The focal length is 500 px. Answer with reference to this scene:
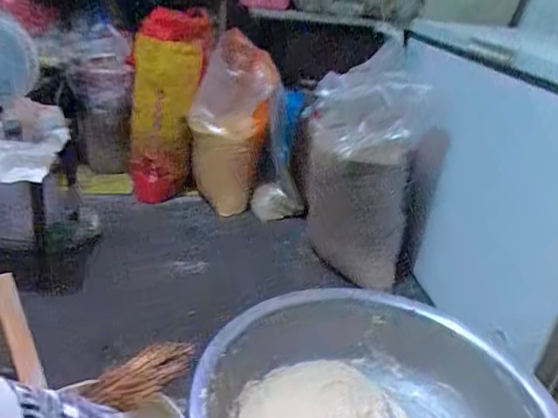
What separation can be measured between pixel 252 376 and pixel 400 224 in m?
0.93

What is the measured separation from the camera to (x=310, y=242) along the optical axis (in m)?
1.91

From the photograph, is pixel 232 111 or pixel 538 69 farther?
pixel 232 111

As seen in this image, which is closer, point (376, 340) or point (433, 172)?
point (376, 340)

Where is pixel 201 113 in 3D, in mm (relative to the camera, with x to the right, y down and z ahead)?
(-294, -363, 1875)

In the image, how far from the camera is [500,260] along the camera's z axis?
179.2cm

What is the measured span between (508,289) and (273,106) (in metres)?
1.11

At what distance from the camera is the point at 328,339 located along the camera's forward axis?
3.206 feet

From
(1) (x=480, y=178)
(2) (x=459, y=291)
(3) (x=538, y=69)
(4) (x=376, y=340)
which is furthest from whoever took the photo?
(2) (x=459, y=291)

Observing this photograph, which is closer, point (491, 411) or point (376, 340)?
point (491, 411)

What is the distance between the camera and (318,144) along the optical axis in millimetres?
1711

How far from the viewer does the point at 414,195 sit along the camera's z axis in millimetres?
1613

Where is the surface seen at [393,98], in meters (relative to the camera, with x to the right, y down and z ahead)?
(0.322, -0.311, 1.398)

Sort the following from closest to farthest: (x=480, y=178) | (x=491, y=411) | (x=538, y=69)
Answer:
(x=491, y=411), (x=538, y=69), (x=480, y=178)

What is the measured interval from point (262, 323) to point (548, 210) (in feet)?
4.16

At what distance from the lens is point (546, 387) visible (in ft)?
3.74

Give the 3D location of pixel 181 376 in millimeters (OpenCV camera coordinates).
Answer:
(-146, 251, 744)

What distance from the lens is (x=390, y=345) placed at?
98.0 cm

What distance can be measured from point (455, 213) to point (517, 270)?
1.182 feet

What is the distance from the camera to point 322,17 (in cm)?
176.4

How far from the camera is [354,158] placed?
1523mm

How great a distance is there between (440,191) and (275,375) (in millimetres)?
952

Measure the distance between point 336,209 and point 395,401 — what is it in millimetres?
900
